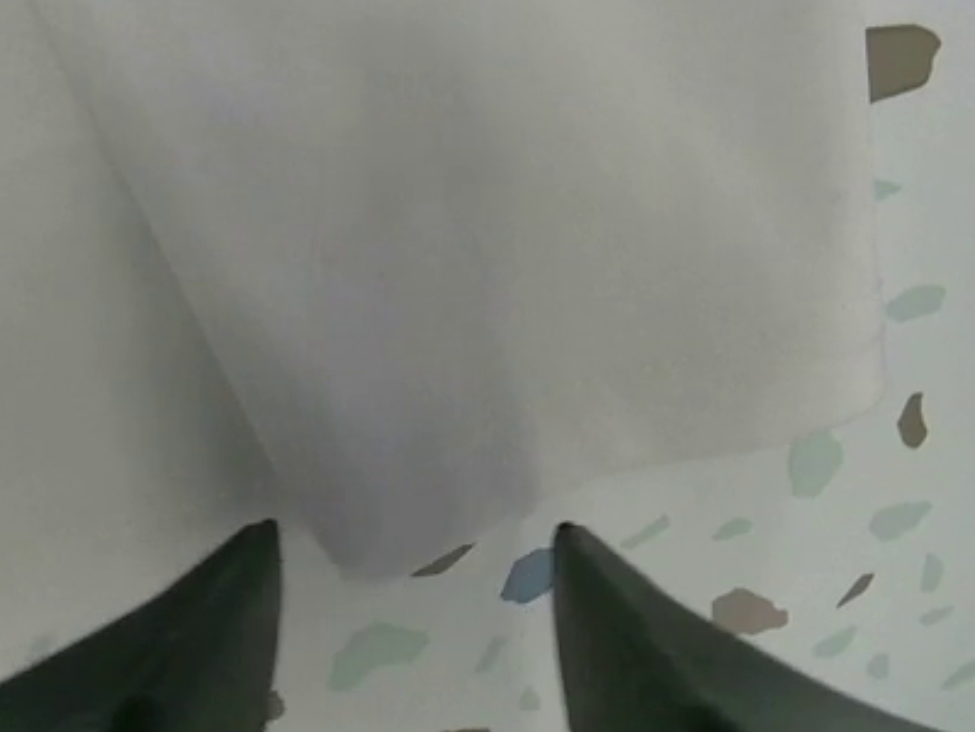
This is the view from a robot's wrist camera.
### what's the forward distance to the white cloth seen at (88,176) from the fingertips along the tool axis
In millimetres, please.
25 millimeters

### Test item: indicate whether the white cloth seen at (88,176) is located left or right of the gripper.
1) right 2) left
2)

